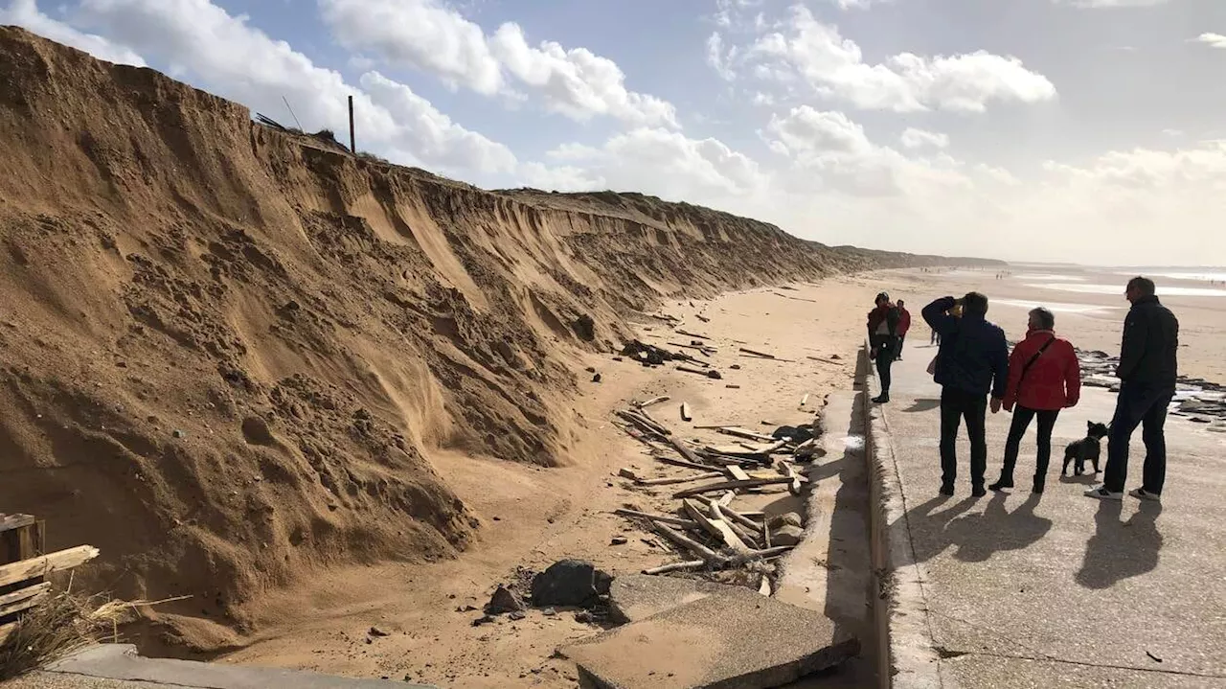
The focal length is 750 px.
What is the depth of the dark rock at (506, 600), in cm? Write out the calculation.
Edges: (485, 606), (524, 606)
Physical size ≈ 31.5 cm
Apparent size = 524 − 485 = 39 px
Distance from the camera = focal length × physical size / apparent size = 750 × 31.5 / 39 = 605.8 cm
